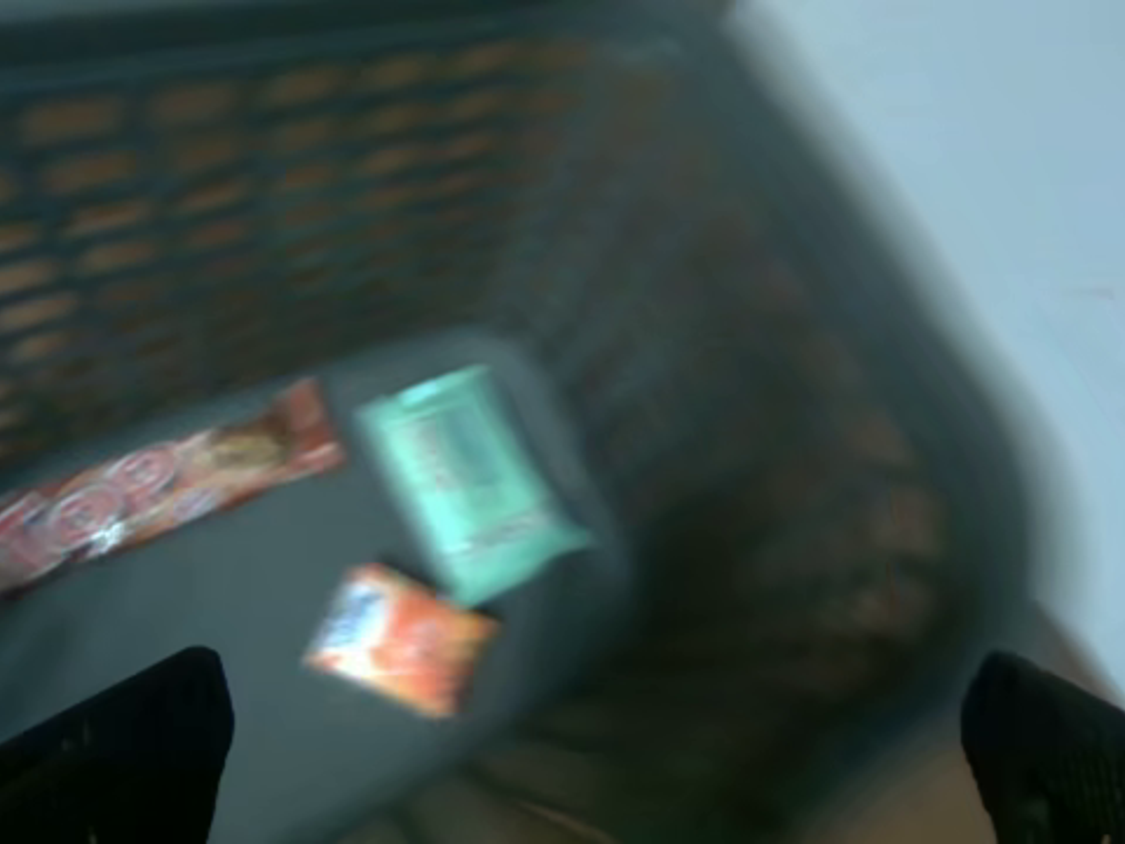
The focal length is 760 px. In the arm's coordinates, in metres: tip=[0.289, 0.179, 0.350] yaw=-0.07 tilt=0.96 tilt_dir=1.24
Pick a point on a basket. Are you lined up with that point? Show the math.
Basket: pixel (188, 202)
Spot straight below the gripper: (358, 764)
Offset right in the picture ~ -0.102 m
Offset up in the picture ~ 0.191 m
Picture right, in the arm's axes = (cos(yaw), sin(yaw)) = (cos(-0.07), sin(-0.07)) = (0.998, -0.070)
Picture up, in the arm's axes = (-sin(yaw), cos(yaw)) = (0.070, 0.998)
Move = offset right * picture right + offset up * picture up = -0.102 * (0.998, -0.070) + 0.191 * (0.070, 0.998) = (-0.088, 0.198) m
Target = tip + move = (0.289, 0.179) + (-0.088, 0.198) = (0.201, 0.377) m
Length of the move = sqrt((-0.088)**2 + 0.198**2) = 0.217 m
Lined up (within 0.02 m)? 0.217 >= 0.02, so no
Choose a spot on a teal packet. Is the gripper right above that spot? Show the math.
Teal packet: pixel (479, 507)
Spot straight below the gripper: (358, 764)
Offset right in the picture ~ 0.046 m
Offset up in the picture ~ 0.130 m
Picture right, in the arm's axes = (cos(yaw), sin(yaw)) = (cos(-0.07), sin(-0.07)) = (0.998, -0.070)
Picture up, in the arm's axes = (-sin(yaw), cos(yaw)) = (0.070, 0.998)
Move = offset right * picture right + offset up * picture up = 0.046 * (0.998, -0.070) + 0.130 * (0.070, 0.998) = (0.055, 0.127) m
Target = tip + move = (0.289, 0.179) + (0.055, 0.127) = (0.344, 0.306) m
Length of the move = sqrt(0.055**2 + 0.127**2) = 0.138 m
Lined up (within 0.02 m)? 0.138 >= 0.02, so no
